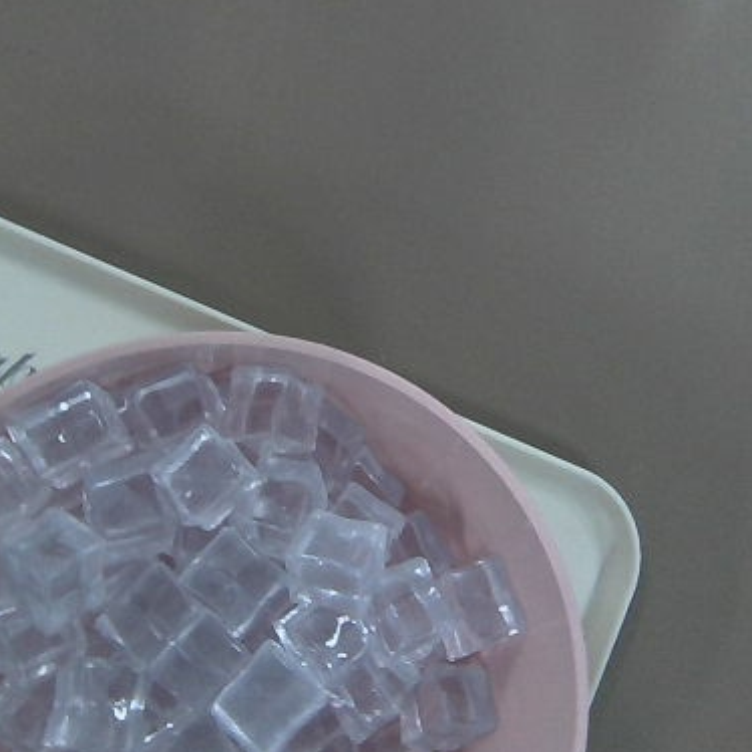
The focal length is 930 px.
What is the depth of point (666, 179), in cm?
36.8
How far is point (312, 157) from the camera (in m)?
0.34
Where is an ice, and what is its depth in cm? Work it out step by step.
Location: (274, 698)
Endpoints: (236, 741), (299, 668)
Size in the image = √((299 − 236)² + (741 − 668)²) = 96 px
Actual size ≈ 2.5 cm
Depth = focal length × actual size ÷ size in the image = 930 × 2.5 ÷ 96 = 24.2 cm
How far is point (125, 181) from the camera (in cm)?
33.2
